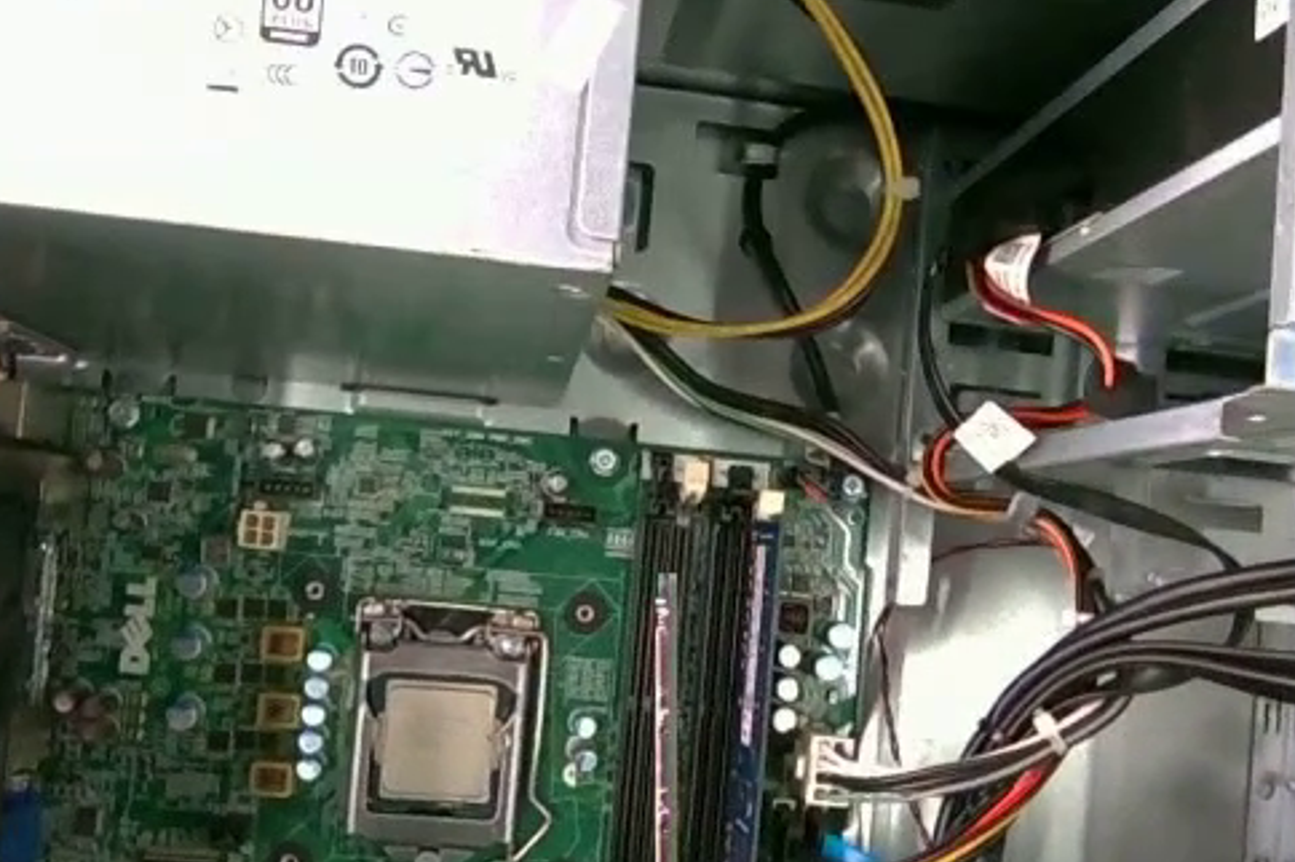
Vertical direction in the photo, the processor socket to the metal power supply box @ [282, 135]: up.
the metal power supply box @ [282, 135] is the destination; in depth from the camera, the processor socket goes closer
